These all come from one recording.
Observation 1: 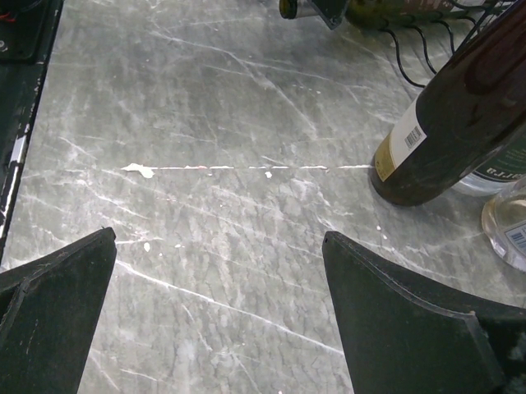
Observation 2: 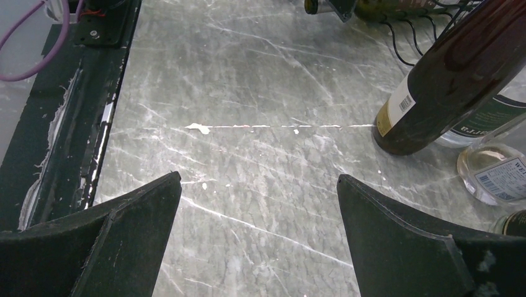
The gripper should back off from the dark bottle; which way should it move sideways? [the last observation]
Left.

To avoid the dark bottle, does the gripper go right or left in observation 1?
Left.

